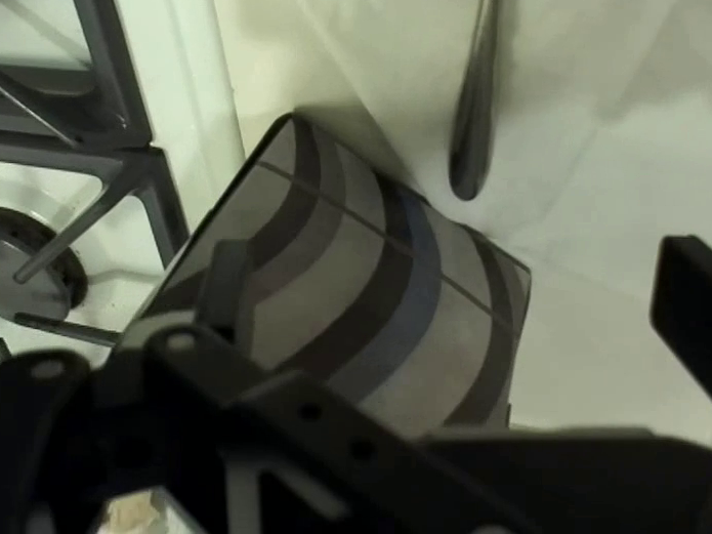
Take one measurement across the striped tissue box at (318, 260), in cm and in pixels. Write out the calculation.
Actual size: about 11.5 cm
Edges: (208, 218), (518, 338)
Apparent size = sqrt((518 - 208)^2 + (338 - 218)^2) = 332 px
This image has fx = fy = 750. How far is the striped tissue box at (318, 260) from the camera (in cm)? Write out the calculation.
Distance from the camera = focal length * actual size / apparent size = 750 * 11.5 / 332 = 26.0 cm
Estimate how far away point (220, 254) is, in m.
0.147
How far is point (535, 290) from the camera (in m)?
0.297
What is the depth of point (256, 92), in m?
0.289
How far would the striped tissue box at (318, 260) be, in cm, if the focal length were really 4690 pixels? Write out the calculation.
Distance from the camera = focal length * actual size / apparent size = 4690 * 11.5 / 332 = 162.5 cm
